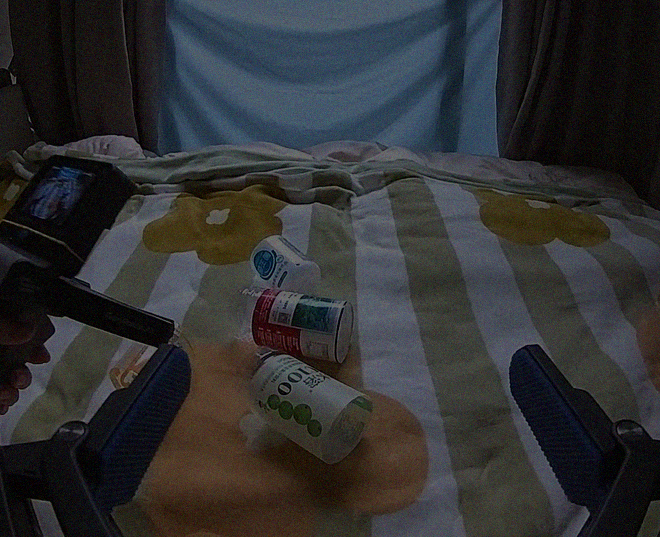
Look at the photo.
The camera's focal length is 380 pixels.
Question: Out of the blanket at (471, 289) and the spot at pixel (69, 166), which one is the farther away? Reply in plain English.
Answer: Between the blanket at (471, 289) and the spot at pixel (69, 166), the object deeper in the scene is the blanket at (471, 289).

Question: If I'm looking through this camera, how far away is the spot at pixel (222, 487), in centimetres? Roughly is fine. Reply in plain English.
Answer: From where the picture was taken, the spot at pixel (222, 487) is about 25 centimeters away.

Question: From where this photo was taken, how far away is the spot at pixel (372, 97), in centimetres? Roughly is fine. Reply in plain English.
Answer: The camera is separated from the spot at pixel (372, 97) by 105 centimeters.

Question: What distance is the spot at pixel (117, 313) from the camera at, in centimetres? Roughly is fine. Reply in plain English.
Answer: The spot at pixel (117, 313) sits 21 centimeters from the camera.

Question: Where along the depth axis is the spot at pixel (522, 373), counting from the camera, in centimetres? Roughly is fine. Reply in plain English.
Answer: By my estimate, the spot at pixel (522, 373) is 11 centimeters from the camera.

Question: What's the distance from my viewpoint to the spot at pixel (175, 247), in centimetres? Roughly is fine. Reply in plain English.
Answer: The spot at pixel (175, 247) lies at roughly 55 centimeters from the camera.

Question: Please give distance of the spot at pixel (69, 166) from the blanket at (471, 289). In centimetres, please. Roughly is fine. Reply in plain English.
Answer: Between the spot at pixel (69, 166) and the blanket at (471, 289), the distance is 45 centimeters.

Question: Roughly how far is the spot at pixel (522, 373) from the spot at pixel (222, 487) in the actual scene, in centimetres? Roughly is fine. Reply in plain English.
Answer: The distance separating the spot at pixel (522, 373) and the spot at pixel (222, 487) is roughly 25 centimeters.

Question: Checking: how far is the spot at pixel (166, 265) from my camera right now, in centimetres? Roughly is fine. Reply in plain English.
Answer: The distance from the camera to the spot at pixel (166, 265) is 52 centimeters.

